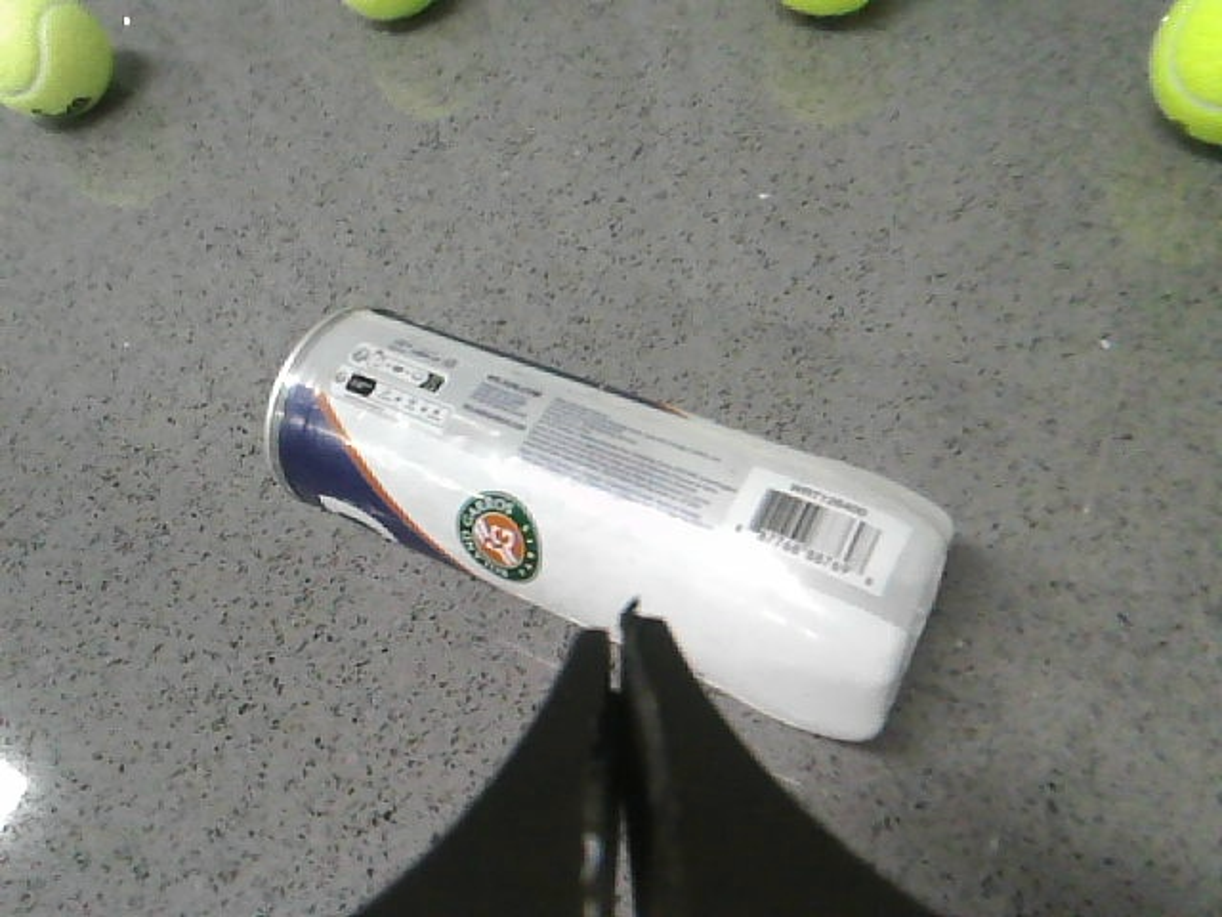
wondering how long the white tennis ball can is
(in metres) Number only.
0.21
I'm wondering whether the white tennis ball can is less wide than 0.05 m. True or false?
False.
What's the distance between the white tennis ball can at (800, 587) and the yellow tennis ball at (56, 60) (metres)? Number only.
0.49
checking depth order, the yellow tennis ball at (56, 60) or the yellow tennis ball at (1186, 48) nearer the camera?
yellow tennis ball at (1186, 48)
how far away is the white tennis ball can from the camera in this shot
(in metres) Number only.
0.24
